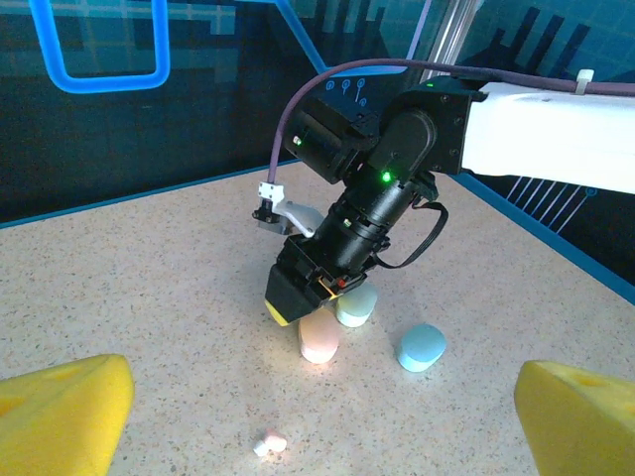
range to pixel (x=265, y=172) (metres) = 0.649
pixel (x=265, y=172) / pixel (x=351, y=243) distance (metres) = 0.340
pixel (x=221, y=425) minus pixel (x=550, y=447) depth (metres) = 0.264
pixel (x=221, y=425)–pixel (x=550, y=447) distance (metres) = 0.320
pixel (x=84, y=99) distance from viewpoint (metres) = 0.448
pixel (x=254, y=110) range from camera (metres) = 0.603
